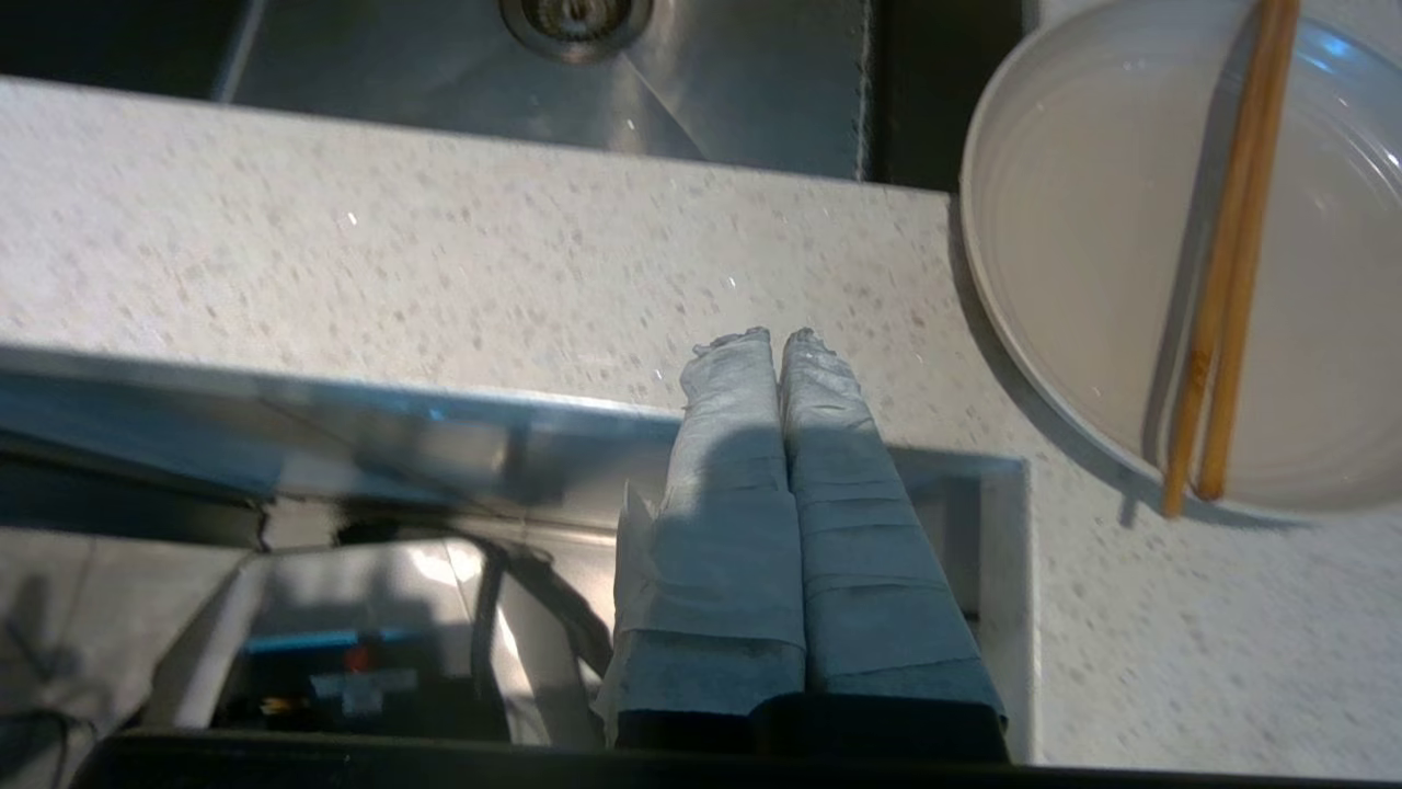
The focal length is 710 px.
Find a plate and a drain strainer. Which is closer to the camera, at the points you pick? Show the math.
Plate: at (1107, 105), depth: about 26.9 cm
Drain strainer: at (576, 31), depth: about 55.2 cm
Depths: 26.9 < 55.2
Closer to the camera: plate
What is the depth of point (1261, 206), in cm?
23.7
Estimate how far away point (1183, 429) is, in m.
0.217
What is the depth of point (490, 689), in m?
0.788
